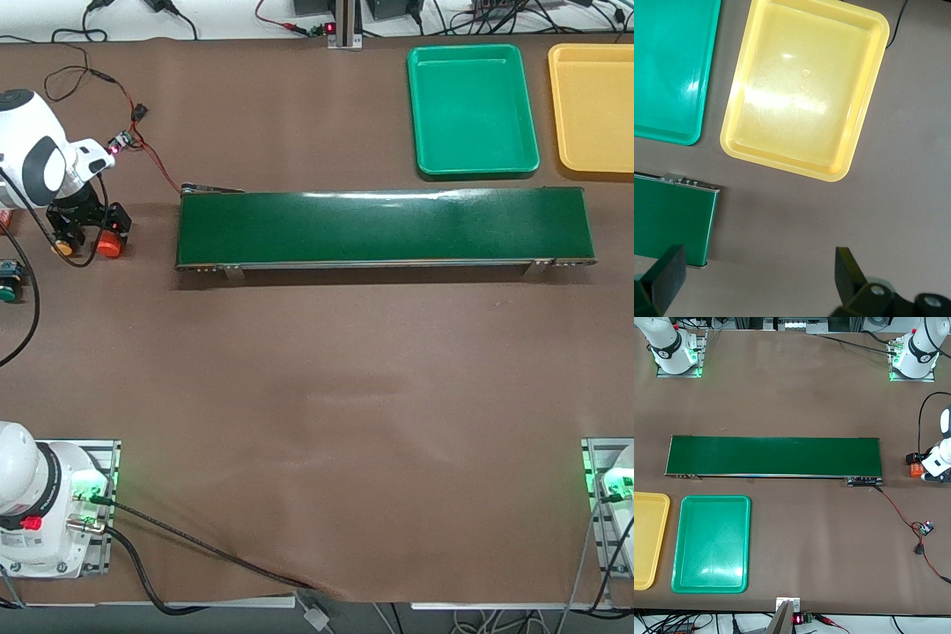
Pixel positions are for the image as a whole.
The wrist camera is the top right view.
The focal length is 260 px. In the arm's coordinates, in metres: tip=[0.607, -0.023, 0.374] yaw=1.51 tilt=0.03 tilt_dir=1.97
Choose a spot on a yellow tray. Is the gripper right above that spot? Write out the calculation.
Yellow tray: pixel (808, 90)
Spot straight below the gripper: (768, 169)
Offset right in the image ≈ 0.083 m
Offset up in the image ≈ 0.161 m
Image right, in the arm's axes = (cos(yaw), sin(yaw)) = (cos(1.51), sin(1.51)) = (0.061, 0.998)
Image up, in the arm's axes = (-sin(yaw), cos(yaw)) = (-0.998, 0.061)
Move = offset right × image right + offset up × image up = 0.083 × (0.061, 0.998) + 0.161 × (-0.998, 0.061) = (-0.156, 0.093) m
Goal = tip + move = (0.607, -0.023) + (-0.156, 0.093) = (0.451, 0.070) m
Distance to move = √((-0.156)² + 0.093²) = 0.182 m
Lined up (within 0.02 m)? 0.182 ≥ 0.02, so no
